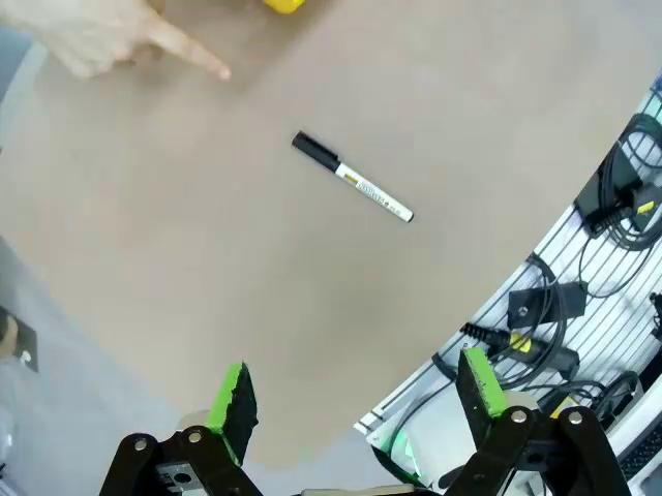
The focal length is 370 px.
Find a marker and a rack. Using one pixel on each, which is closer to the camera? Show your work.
Marker: pixel (352, 176), depth ≈ 35.5 cm
Rack: pixel (614, 329), depth ≈ 57.1 cm
Compare the depths: 35.5 < 57.1
Closer to the camera: marker
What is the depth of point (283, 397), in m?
0.43
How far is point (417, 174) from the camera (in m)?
0.36
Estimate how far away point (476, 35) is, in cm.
31.7
